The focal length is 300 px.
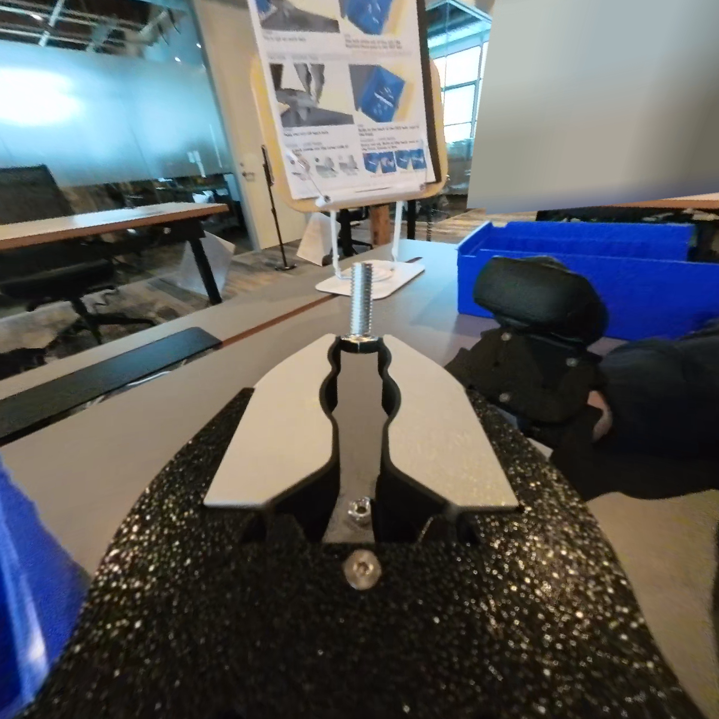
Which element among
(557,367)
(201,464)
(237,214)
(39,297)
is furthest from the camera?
(237,214)

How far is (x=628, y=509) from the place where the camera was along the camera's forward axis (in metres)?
0.211

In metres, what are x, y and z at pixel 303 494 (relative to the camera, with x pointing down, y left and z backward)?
(0.030, 0.012, -0.067)

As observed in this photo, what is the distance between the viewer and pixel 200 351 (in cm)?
44.4

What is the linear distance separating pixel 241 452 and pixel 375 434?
0.221m

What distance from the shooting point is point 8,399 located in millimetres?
375

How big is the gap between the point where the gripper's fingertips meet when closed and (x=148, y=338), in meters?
0.489

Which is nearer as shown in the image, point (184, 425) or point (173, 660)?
point (173, 660)

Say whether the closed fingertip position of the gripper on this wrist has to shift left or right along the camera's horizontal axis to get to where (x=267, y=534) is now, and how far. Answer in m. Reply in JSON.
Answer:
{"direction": "left", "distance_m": 0.018}

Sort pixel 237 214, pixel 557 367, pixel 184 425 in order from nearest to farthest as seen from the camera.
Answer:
pixel 557 367, pixel 184 425, pixel 237 214

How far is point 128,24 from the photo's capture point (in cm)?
260.2

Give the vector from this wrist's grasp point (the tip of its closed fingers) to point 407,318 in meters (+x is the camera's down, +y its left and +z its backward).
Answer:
(-0.057, -0.077, -0.342)

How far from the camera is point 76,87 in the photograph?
2.448 metres

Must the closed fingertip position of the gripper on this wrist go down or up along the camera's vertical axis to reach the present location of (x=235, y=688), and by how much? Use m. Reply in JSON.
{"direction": "down", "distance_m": 0.051}

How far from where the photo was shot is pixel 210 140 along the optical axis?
327.6cm

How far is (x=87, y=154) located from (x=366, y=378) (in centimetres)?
370.4

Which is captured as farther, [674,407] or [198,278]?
[198,278]

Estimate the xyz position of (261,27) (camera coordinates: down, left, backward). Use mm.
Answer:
(-494, 146, -449)

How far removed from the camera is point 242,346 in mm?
448

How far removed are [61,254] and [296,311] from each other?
4.583 feet

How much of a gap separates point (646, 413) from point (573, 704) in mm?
238

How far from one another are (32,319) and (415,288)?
3479 millimetres

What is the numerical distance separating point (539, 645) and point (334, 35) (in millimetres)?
716

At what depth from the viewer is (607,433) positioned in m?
0.221

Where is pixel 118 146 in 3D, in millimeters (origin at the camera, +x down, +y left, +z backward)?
(-1930, 2181, -2735)

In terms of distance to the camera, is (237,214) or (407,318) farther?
(237,214)

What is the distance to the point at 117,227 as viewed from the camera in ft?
4.151
